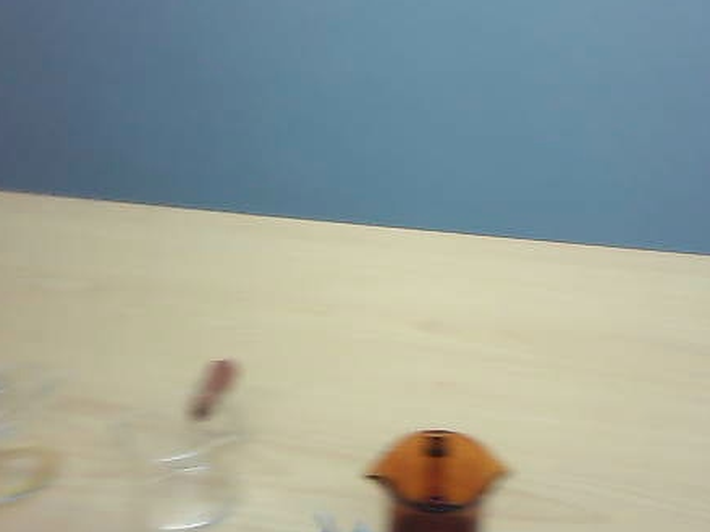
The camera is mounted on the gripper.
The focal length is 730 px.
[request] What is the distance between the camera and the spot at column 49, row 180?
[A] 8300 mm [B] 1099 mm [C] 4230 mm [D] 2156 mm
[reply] [D] 2156 mm
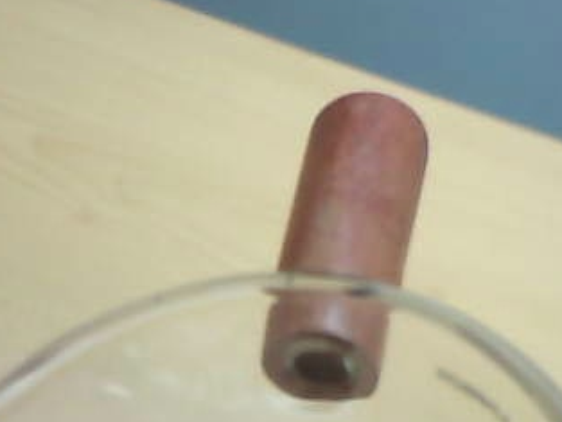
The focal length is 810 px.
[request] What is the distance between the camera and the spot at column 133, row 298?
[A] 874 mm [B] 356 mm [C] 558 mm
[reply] [B] 356 mm
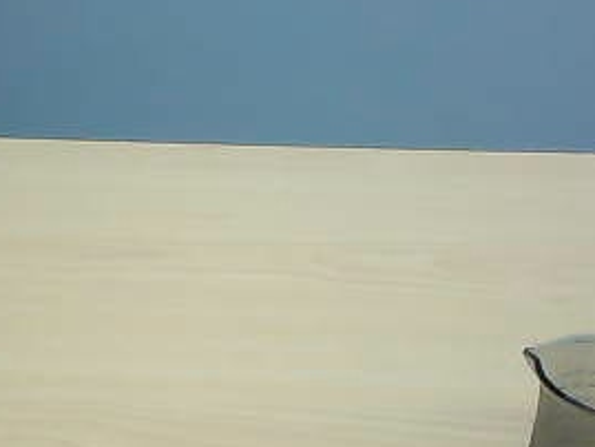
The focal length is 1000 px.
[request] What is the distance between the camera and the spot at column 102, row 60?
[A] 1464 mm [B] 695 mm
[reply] [B] 695 mm
